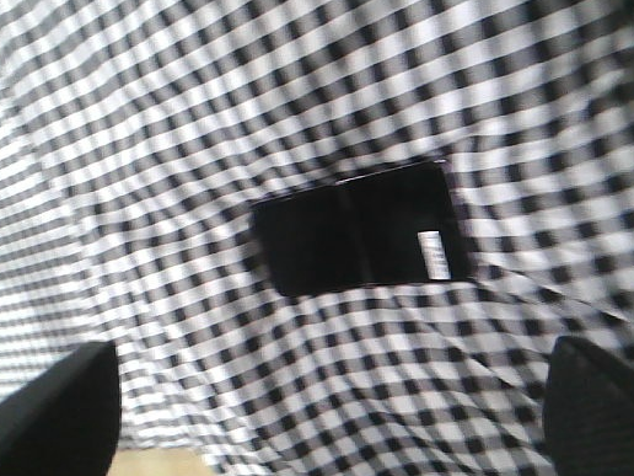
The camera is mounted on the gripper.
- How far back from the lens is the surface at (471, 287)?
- Looks like 36 centimeters.
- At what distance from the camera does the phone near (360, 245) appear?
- It's about 40 centimeters away.
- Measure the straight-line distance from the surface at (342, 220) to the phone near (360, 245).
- Roughly 2 centimeters.
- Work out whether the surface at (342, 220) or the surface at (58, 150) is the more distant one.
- The surface at (58, 150) lies farther out.
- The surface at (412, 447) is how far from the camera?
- Somewhere near 40 centimeters.
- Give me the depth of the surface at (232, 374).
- Approximately 45 centimeters.
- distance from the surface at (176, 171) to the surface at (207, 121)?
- 5 centimeters or so.
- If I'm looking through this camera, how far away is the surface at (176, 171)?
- The surface at (176, 171) sits about 44 centimeters away.
